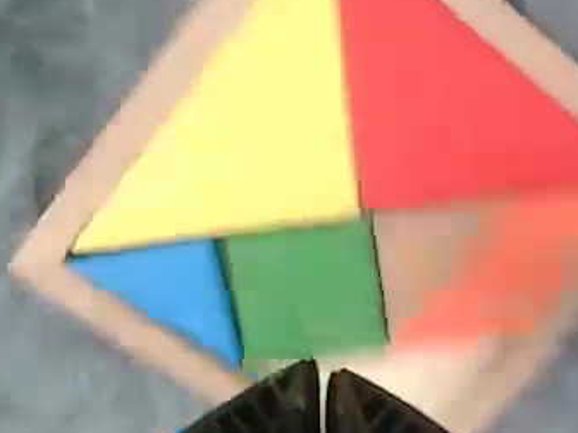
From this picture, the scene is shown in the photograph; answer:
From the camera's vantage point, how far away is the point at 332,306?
203mm

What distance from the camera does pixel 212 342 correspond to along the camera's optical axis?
0.206m

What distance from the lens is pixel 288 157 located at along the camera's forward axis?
19.6 centimetres

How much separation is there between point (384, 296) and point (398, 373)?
0.023 meters

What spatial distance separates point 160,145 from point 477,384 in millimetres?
105

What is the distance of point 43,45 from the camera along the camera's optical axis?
7.81 inches

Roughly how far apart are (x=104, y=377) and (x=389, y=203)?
89mm

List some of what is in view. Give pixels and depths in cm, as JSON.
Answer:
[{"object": "tray", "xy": [178, 73], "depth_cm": 19.4}]

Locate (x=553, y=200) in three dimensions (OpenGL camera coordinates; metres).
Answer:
(0.068, 0.004, -0.197)

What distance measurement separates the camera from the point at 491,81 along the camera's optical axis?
191 mm

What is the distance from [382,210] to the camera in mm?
197

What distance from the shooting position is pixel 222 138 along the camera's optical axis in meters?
0.196

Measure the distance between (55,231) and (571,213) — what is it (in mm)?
132

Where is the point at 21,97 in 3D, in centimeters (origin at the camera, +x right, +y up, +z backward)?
(-6.5, 2.9, -20.1)

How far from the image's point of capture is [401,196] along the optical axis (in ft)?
0.644
